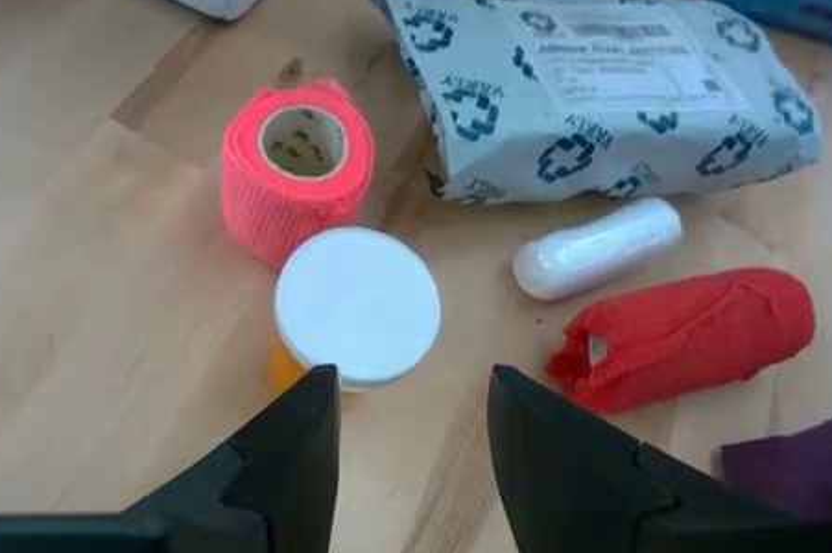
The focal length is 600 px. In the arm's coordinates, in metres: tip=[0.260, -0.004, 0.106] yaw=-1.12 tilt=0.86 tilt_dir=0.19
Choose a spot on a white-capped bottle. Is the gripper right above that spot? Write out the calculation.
White-capped bottle: pixel (356, 306)
Spot straight below the gripper: (296, 489)
Gap right in the image ~ 0.000 m
Gap up in the image ~ 0.036 m
Image right, in the arm's axes = (cos(yaw), sin(yaw)) = (cos(-1.12), sin(-1.12)) = (0.436, -0.900)
Image up, in the arm's axes = (-sin(yaw), cos(yaw)) = (0.900, 0.436)
Move = gap right * image right + gap up * image up = 0.000 * (0.436, -0.900) + 0.036 * (0.900, 0.436) = (0.032, 0.016) m
Goal = tip + move = (0.260, -0.004) + (0.032, 0.016) = (0.292, 0.012) m
Distance to move = sqrt(0.032**2 + 0.016**2) = 0.036 m
Lined up (within 0.02 m)? 0.036 >= 0.02, so no
